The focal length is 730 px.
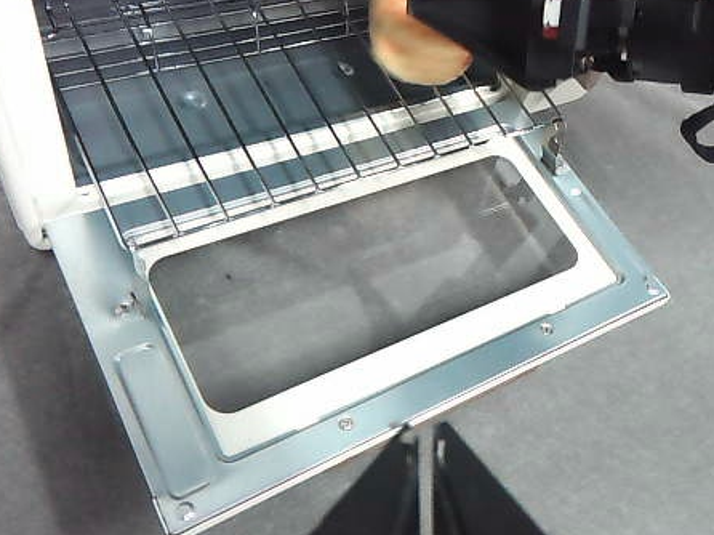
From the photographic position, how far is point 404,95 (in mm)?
446

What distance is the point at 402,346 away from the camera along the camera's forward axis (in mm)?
361

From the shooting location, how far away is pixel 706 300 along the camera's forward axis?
46.1 centimetres

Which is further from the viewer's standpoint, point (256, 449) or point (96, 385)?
point (96, 385)

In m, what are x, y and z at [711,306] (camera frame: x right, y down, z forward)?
(0.233, 0.026, 0.460)

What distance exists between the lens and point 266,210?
15.77 inches

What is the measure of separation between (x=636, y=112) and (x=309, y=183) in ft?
0.945

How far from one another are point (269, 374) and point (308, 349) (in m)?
0.024

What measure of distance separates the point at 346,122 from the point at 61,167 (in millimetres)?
163

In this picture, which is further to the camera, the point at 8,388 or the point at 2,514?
the point at 8,388

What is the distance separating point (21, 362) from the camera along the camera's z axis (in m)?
0.367

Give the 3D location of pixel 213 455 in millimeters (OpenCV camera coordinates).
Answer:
(-60, 79, 313)

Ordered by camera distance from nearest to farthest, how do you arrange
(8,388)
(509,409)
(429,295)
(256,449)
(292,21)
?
(256,449) < (8,388) < (509,409) < (429,295) < (292,21)

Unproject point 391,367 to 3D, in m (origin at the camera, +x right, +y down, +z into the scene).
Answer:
(0.017, 0.049, 0.353)

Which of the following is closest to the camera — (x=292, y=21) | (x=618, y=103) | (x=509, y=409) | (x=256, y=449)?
(x=256, y=449)

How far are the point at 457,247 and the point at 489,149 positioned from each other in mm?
66

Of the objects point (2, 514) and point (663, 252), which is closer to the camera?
point (2, 514)

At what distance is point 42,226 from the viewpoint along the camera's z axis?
13.95 inches

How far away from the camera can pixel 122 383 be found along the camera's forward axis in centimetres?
32.4

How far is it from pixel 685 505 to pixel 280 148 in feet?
0.976

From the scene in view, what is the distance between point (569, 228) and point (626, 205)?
9.1 cm

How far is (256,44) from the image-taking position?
44.6 cm

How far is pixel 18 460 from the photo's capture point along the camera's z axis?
34.3 cm
